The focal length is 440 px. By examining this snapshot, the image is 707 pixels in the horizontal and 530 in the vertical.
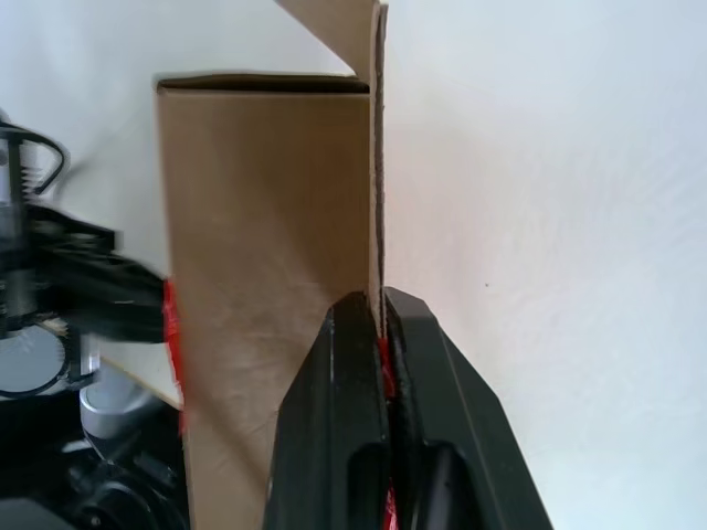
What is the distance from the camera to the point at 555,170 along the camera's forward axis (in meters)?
0.182

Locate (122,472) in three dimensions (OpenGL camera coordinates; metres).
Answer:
(-0.206, -0.194, -0.396)

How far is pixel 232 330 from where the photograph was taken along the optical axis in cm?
11.3

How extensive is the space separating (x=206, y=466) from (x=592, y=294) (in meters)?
0.162

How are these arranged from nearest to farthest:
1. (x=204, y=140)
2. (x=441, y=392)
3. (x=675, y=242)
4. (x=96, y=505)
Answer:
(x=441, y=392) < (x=204, y=140) < (x=675, y=242) < (x=96, y=505)

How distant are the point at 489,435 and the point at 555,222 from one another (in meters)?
0.148

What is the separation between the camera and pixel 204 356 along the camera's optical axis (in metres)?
0.115

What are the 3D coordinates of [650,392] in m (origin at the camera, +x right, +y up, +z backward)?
(0.127, -0.055, -0.179)

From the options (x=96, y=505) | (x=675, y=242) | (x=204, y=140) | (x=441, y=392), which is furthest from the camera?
(x=96, y=505)

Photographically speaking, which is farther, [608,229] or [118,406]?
[118,406]

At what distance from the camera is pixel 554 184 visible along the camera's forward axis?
183 millimetres

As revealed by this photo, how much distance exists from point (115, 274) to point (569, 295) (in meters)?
0.186

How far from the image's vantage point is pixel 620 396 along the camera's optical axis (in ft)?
0.603

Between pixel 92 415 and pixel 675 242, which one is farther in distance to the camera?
pixel 92 415

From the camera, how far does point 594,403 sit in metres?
0.188

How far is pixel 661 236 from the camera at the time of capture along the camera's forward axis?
0.171 meters

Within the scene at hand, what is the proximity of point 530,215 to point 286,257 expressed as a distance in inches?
4.92

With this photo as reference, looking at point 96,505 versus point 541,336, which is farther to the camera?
point 96,505

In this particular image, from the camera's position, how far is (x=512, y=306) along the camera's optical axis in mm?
196

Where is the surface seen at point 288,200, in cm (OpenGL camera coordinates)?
(-1.4, 1.5, -10.6)

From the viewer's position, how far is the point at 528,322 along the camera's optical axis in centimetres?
19.4

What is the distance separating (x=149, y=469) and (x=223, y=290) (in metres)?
0.379
